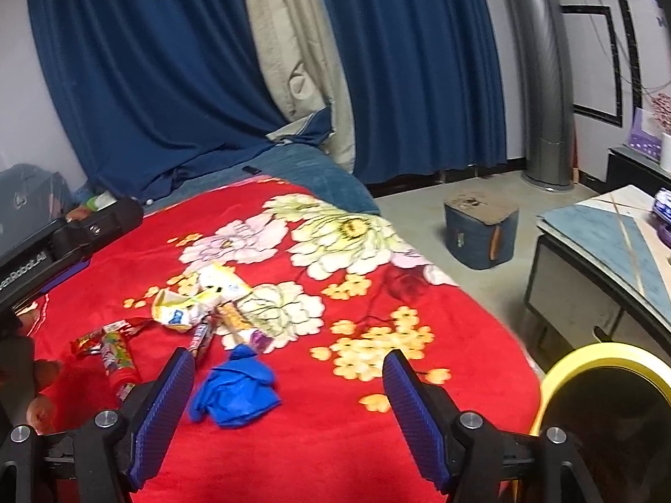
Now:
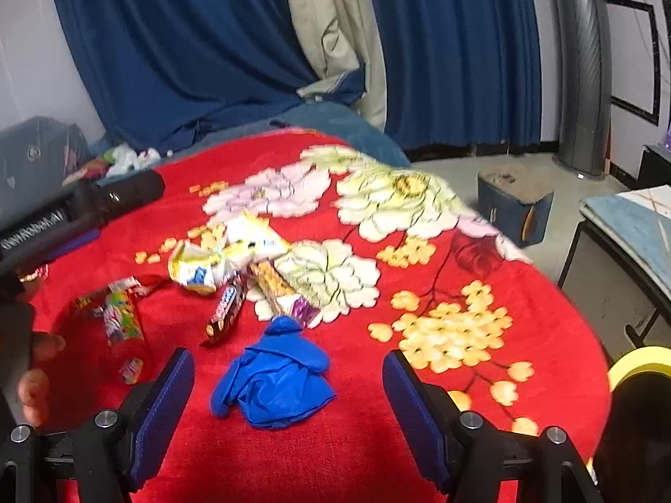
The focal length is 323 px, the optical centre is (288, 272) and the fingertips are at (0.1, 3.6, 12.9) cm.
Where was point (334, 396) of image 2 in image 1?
[280, 402]
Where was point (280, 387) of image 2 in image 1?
[237, 394]
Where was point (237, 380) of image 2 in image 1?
[205, 391]
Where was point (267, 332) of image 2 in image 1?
[230, 357]
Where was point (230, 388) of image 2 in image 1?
[201, 398]
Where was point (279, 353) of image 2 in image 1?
[236, 370]
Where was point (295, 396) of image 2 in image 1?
[247, 400]
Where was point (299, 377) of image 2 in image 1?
[250, 387]
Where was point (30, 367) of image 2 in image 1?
[36, 396]
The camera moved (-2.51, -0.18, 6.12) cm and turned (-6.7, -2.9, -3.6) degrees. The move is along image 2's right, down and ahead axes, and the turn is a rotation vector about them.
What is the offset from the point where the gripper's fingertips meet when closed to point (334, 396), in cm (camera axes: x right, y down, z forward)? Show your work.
Same point in image 1: (280, 402)
Lens distortion: too large to triangulate
Estimated depth ≈ 16.6 cm
Right of the camera ≈ 2.5 cm
Down from the camera ≈ 6.8 cm
Offset = (right, down, depth) - fingertips = (2.5, 6.8, 16.6) - (0.1, 3.6, 12.9) = (2.4, 3.2, 3.7) cm
Would closing now pinch that exact spot? no
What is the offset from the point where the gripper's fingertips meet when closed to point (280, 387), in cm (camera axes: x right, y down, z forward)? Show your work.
Same point in image 1: (237, 394)
Lens distortion: too large to triangulate
Estimated depth ≈ 15.7 cm
Right of the camera ≈ -0.4 cm
Down from the camera ≈ 5.8 cm
Offset = (right, down, depth) - fingertips = (-0.4, 5.8, 15.7) - (0.1, 3.6, 12.9) = (-0.5, 2.2, 2.8) cm
Would closing now pinch that exact spot? no
